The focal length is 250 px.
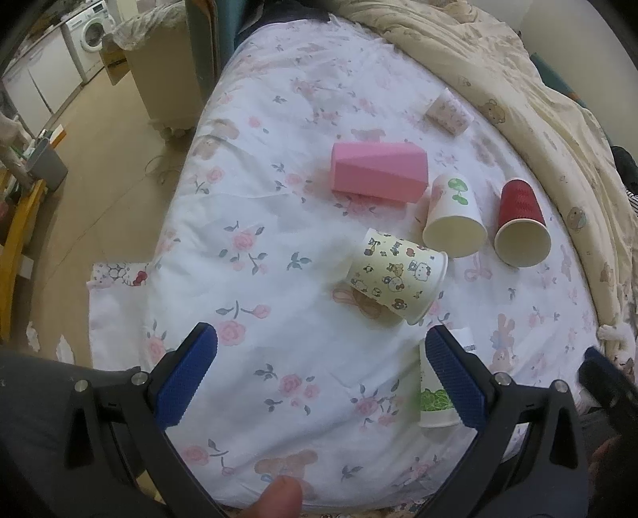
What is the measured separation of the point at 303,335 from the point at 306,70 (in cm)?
40.1

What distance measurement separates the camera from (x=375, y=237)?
0.191 meters

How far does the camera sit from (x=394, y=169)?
22.0 cm

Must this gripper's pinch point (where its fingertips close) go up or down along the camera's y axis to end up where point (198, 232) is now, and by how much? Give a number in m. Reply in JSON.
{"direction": "up", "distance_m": 0.055}

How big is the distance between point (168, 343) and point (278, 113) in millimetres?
289

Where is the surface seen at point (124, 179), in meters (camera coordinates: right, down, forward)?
(-0.797, -0.308, 0.725)

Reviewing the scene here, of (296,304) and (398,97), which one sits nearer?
(296,304)

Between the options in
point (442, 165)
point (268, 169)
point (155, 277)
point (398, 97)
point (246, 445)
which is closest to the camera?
point (246, 445)

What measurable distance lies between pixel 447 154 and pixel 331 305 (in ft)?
0.980

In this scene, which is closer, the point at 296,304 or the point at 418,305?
the point at 418,305

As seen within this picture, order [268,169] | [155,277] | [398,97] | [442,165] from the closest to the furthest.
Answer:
1. [155,277]
2. [268,169]
3. [442,165]
4. [398,97]

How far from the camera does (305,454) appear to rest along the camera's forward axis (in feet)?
0.504

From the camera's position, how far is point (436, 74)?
1.377ft

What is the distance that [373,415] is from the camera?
0.593ft

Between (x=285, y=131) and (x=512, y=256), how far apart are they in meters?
0.343

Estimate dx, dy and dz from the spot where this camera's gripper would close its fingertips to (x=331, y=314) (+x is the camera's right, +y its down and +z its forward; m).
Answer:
(0.010, 0.016, 0.078)

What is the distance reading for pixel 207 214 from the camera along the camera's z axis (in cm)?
20.9

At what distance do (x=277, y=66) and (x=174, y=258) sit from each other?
34.1 cm

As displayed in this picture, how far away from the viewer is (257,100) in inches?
10.80

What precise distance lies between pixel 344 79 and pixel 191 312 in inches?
16.05

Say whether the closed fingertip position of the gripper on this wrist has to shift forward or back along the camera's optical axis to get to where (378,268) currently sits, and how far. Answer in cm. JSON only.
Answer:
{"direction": "forward", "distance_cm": 5.1}

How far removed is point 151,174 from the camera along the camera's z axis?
744 mm

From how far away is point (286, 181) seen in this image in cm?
24.8

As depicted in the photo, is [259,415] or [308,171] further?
[308,171]

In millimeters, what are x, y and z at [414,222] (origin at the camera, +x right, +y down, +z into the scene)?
(106, -37, 261)

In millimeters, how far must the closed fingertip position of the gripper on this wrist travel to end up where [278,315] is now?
76

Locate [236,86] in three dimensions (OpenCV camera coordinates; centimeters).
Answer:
(-11.9, -24.0, 27.3)
